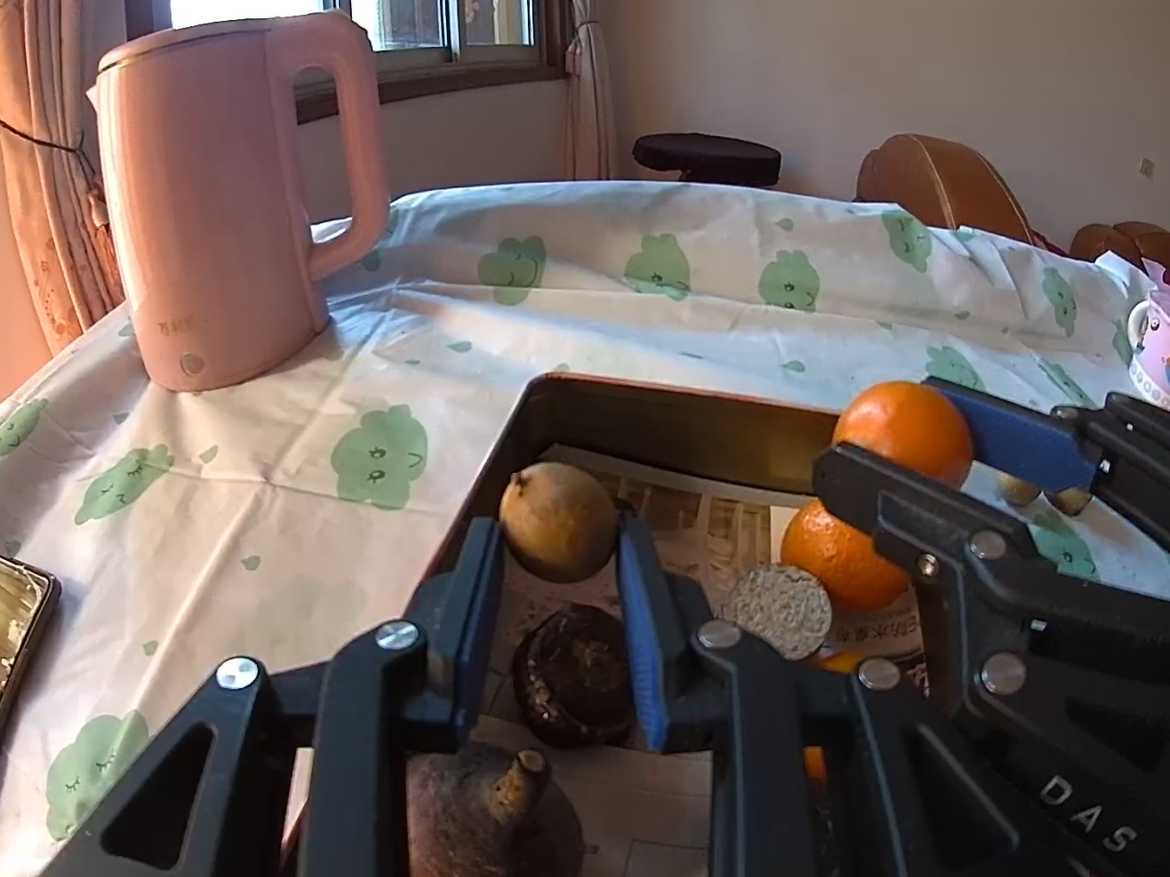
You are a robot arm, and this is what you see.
Operator: Trading the positions of the small brown round fruit at 556,513 and the pink kettle at 222,266, which of them, the small brown round fruit at 556,513 or the pink kettle at 222,266, moves to the left? Format: JSON
Robot: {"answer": "the small brown round fruit"}
Operator: Would taping a card over the right half of the image leave the pink kettle at 222,266 mostly uncovered? Format: JSON
Robot: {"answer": "yes"}
Operator: Rotate this image 180 degrees: would the pink kettle at 222,266 then appear lower than the small brown round fruit at 556,513? Format: JSON
Robot: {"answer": "yes"}
Operator: In a top-to-bottom list of what's in the photo, would the pink kettle at 222,266 be placed ahead of the small brown round fruit at 556,513? Format: JSON
Robot: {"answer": "yes"}
